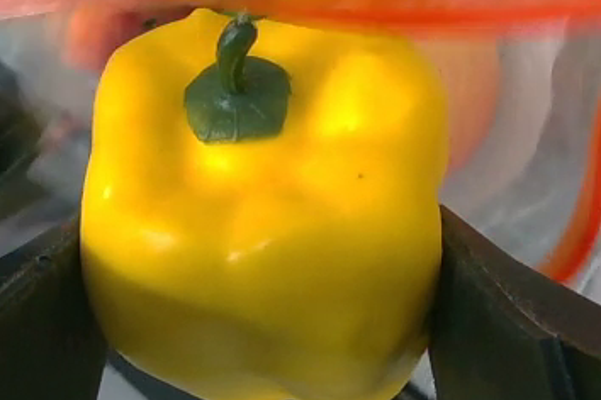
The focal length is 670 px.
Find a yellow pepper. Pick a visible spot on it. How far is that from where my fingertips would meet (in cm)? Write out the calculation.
Where the fingertips would meet: at (267, 216), depth ≈ 14.9 cm
Yellow pepper: at (263, 222), depth ≈ 10.3 cm
Forward = object depth - fingertip depth = 10.3 - 14.9 = -4.6 cm
Right of the fingertips ≈ 0.1 cm
Down from the fingertips ≈ -0.5 cm
Distance = sqrt(forward^2 + right^2 + down^2) = sqrt((-4.6)^2 + 0.1^2 + (-0.5)^2) = 4.6 cm
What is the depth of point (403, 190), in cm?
10.8
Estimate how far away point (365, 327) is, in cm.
10.7
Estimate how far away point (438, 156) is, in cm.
11.7
